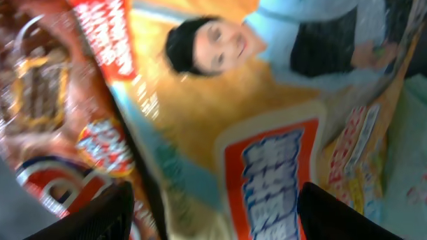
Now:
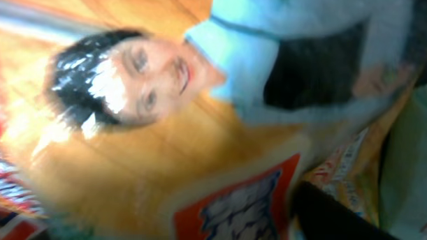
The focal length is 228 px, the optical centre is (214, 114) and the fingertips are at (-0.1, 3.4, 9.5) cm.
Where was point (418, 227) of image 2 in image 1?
[403, 192]
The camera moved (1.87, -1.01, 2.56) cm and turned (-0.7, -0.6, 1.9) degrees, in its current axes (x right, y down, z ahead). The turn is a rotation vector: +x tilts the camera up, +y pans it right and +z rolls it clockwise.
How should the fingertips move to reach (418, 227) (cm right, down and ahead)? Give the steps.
Match in image 1: (403, 192)
Lens distortion: small
Without the rotation = (403, 192) rotated by (0.7, 0.6, -1.9) degrees = (409, 183)
Disparity in y = 183 - 227 = -44 px
Pixels from centre = 183 - 114 = 69 px
Depth = (focal length × move down - pixels from centre × move ahead) / disparity = (228 × (-1.01) - 69 × 2.56) / (-44) = (-230.28 - 176.64) / (-44) = -406.92 / (-44) = 9.2 cm
Right of the camera = (x - centre x) × depth / focal length = (418 - 214) × 9.2 / 228 = 8.2 cm
Down from the camera = (y - centre y) × depth / focal length = (227 - 114) × 9.2 / 228 = 4.6 cm
From the fingertips = (right, down, depth) - fingertips = (8.2, 4.6, 9.2) - (-0.1, 3.4, 9.5) = (8.3, 1.2, -0.3) cm
Would the fingertips close on that exact spot? no
